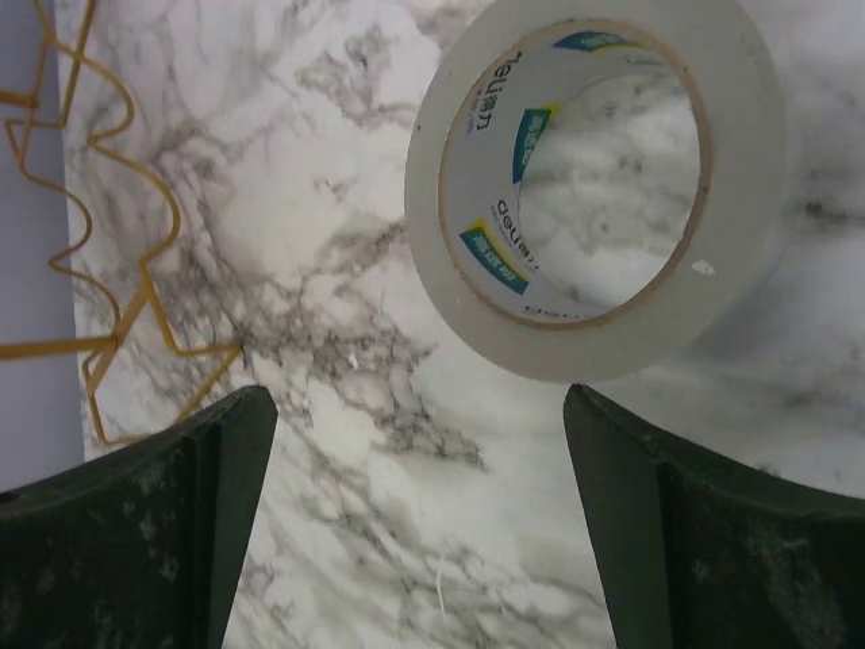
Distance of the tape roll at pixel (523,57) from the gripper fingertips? about 10 cm
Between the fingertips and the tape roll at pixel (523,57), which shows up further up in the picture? the tape roll at pixel (523,57)
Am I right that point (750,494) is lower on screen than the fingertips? yes
